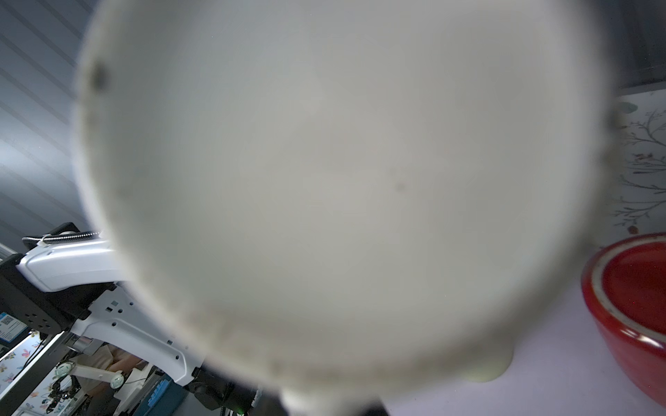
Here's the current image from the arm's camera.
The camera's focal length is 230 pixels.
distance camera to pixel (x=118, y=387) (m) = 1.04
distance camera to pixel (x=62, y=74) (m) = 0.55
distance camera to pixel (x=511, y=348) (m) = 0.24
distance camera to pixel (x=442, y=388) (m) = 0.26
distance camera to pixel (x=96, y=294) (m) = 0.36
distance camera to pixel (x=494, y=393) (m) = 0.23
